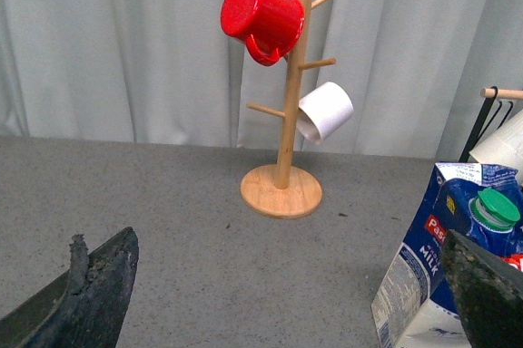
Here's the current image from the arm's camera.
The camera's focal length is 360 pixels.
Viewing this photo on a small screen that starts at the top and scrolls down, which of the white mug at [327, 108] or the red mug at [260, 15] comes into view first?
The red mug.
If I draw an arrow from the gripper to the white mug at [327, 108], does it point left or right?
Right.
